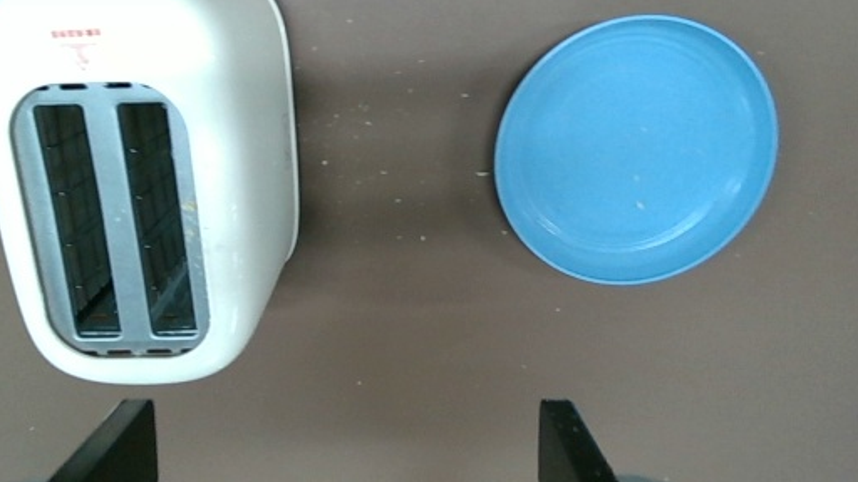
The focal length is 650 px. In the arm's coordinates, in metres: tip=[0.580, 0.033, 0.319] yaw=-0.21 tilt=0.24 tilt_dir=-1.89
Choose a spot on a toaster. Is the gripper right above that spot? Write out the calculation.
Toaster: at (131, 186)
Where the gripper would land: (386, 111)
Error right in the picture ≈ -0.124 m
Error up in the picture ≈ 0.001 m
Picture right, in the arm's axes = (cos(yaw), sin(yaw)) = (cos(-0.21), sin(-0.21)) = (0.978, -0.208)
Picture up, in the arm's axes = (-sin(yaw), cos(yaw)) = (0.208, 0.978)
Move = error right × picture right + error up × picture up = -0.124 × (0.978, -0.208) + 0.001 × (0.208, 0.978) = (-0.121, 0.027) m
Target = tip + move = (0.580, 0.033) + (-0.121, 0.027) = (0.459, 0.060) m
Distance to move = √((-0.121)² + 0.027²) = 0.124 m
Lined up (within 0.02 m)? 0.124 ≥ 0.02, so no
